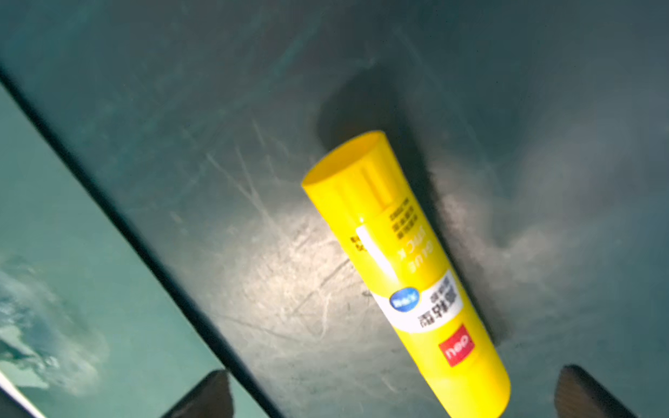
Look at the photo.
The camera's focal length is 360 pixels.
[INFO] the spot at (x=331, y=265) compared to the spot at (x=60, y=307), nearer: the spot at (x=331, y=265)
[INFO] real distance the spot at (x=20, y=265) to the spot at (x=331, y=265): 5 in
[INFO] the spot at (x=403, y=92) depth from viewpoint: 4 in
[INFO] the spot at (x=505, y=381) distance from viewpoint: 5 in
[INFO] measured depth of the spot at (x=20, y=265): 7 in
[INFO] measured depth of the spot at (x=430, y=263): 4 in
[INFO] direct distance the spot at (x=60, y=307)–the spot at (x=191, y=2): 5 in
